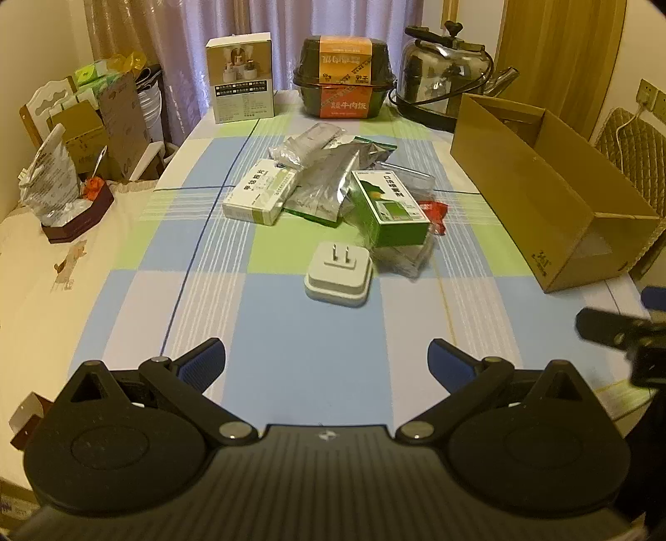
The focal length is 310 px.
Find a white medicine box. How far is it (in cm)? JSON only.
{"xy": [260, 197], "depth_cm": 38.6}
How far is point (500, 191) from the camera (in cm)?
39.1
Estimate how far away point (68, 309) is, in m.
0.585
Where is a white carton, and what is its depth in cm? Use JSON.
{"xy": [242, 79], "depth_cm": 52.6}
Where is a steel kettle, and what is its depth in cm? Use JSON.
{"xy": [446, 71], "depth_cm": 51.2}
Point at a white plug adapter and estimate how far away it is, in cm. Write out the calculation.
Location: (338, 275)
Endpoints: (333, 302), (344, 245)
Apparent span = sqrt((344 - 333)**2 + (302 - 245)**2) = 58 px
Actual span ~ 5.9 cm
Depth = focal length * actual span / apparent span = 310 * 5.9 / 58 = 31.5 cm
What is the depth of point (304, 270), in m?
0.339
